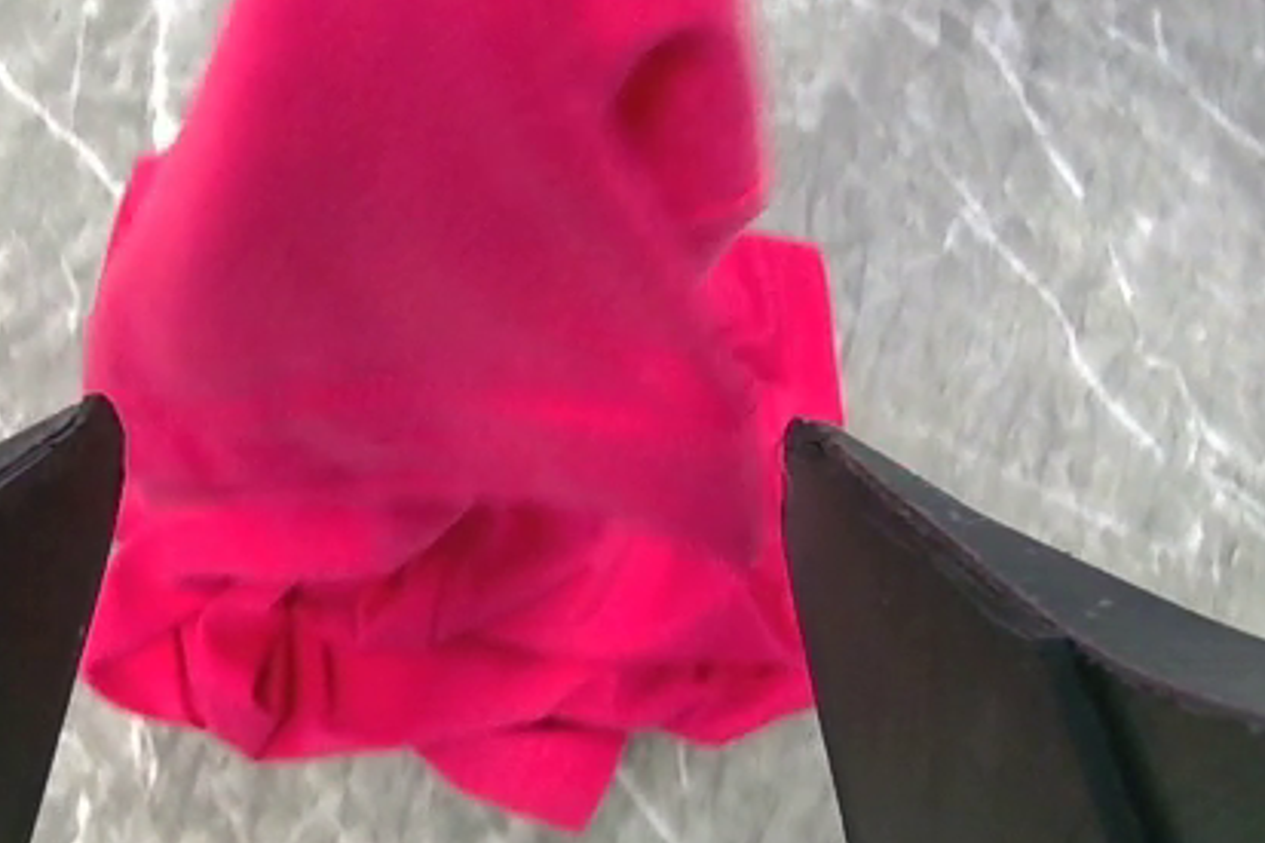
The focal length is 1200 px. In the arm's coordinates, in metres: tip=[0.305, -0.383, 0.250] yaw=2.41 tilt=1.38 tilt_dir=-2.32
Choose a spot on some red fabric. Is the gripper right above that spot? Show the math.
Red fabric: at (433, 124)
Where the gripper would land: (412, 718)
Offset right in the picture ~ -0.004 m
Offset up in the picture ~ 0.015 m
Picture right, in the arm's axes = (cos(yaw), sin(yaw)) = (cos(2.41), sin(2.41)) = (-0.744, 0.668)
Picture up, in the arm's axes = (-sin(yaw), cos(yaw)) = (-0.668, -0.744)
Move = offset right * picture right + offset up * picture up = -0.004 * (-0.744, 0.668) + 0.015 * (-0.668, -0.744) = (-0.007, -0.014) m
New position = tip + move = (0.305, -0.383) + (-0.007, -0.014) = (0.298, -0.397) m
Distance to move = sqrt((-0.007)**2 + (-0.014)**2) = 0.016 m
Lined up (within 0.02 m)? 0.016 < 0.02, so yes
